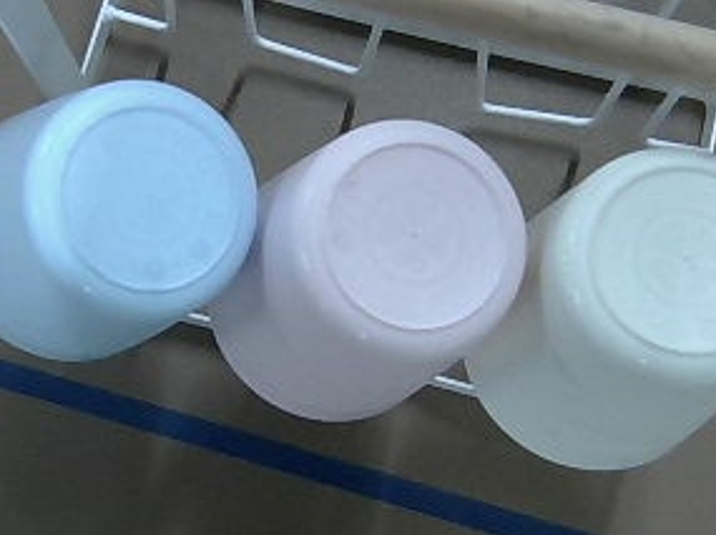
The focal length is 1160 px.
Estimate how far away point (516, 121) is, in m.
0.429
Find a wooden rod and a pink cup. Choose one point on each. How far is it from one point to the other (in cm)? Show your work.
Wooden rod: pixel (669, 54), depth ~ 25.2 cm
Pink cup: pixel (385, 267), depth ~ 26.2 cm
Difference in the image plane ~ 7.6 cm
Depth difference = 26.2 - 25.2 = 1.0 cm
Distance = sqrt(difference in the image plane**2 + depth difference**2) = sqrt(7.6**2 + 1.0**2) = 7.7 cm
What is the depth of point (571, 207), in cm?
26.2
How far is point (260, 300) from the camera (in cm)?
28.1
